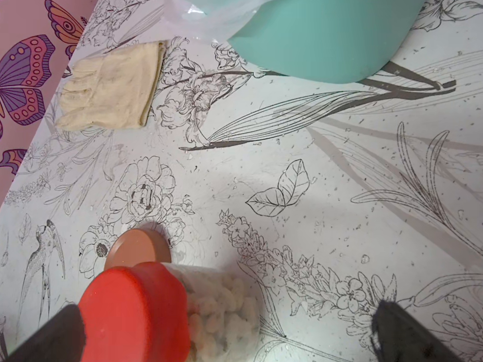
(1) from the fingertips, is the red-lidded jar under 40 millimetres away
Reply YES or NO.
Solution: NO
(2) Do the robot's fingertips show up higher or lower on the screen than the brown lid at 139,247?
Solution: lower
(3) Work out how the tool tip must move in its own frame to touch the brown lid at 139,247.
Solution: left: 98 millimetres, down: 142 millimetres and forward: 183 millimetres
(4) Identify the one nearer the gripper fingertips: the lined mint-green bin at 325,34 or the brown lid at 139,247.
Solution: lined mint-green bin
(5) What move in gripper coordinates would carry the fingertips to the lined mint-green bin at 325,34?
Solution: right: 69 millimetres, up: 62 millimetres and forward: 168 millimetres
